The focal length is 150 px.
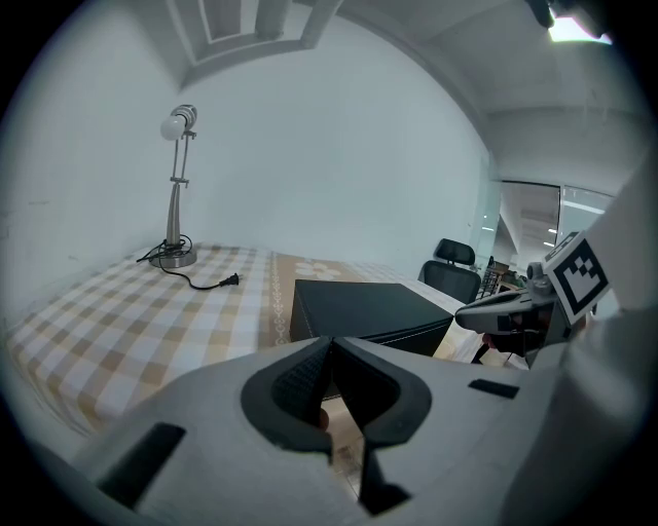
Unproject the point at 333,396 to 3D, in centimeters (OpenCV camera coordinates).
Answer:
(0.6, 14.7, 14.1)

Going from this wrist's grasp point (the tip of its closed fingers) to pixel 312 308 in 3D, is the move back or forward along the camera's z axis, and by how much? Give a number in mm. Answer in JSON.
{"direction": "forward", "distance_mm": 41}

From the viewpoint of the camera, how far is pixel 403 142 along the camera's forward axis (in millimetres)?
720

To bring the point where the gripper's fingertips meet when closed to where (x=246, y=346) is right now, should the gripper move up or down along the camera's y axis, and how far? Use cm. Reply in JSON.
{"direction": "down", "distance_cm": 6.3}

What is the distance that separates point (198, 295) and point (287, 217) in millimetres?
472

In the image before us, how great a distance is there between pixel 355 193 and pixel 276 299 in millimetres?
627

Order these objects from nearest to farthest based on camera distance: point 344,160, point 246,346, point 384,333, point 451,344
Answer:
point 384,333, point 246,346, point 451,344, point 344,160

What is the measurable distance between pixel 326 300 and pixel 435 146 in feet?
4.370

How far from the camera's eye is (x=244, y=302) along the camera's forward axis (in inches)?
11.20

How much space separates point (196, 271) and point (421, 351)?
1.722 feet

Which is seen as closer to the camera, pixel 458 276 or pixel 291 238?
pixel 291 238

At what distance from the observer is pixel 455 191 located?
3.346 ft

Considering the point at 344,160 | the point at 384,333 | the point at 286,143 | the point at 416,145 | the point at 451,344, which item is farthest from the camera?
the point at 416,145

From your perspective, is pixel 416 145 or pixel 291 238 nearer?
pixel 291 238

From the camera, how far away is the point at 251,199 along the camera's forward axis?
0.565 meters

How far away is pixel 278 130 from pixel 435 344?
2.728ft

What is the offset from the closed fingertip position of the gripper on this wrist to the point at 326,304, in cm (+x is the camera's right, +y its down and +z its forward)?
(-1.0, -1.0, 5.3)

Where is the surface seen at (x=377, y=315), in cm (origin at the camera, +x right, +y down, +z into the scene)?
(5.3, 5.6, 15.9)

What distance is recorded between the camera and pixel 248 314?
25.3 centimetres

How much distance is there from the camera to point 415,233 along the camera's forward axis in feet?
3.113

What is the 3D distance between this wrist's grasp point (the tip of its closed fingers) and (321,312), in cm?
4.0

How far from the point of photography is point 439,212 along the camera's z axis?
991 millimetres

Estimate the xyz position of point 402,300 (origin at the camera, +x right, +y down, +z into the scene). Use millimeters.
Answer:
(108, 54, 211)

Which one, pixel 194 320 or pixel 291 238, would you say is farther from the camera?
pixel 291 238

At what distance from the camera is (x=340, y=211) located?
2.353ft

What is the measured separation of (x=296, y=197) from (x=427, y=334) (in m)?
0.650

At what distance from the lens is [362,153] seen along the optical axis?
2.174ft
